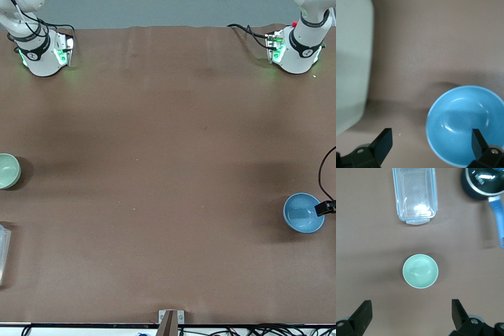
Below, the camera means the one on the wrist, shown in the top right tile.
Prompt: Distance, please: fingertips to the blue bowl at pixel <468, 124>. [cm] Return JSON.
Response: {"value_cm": 11.5}

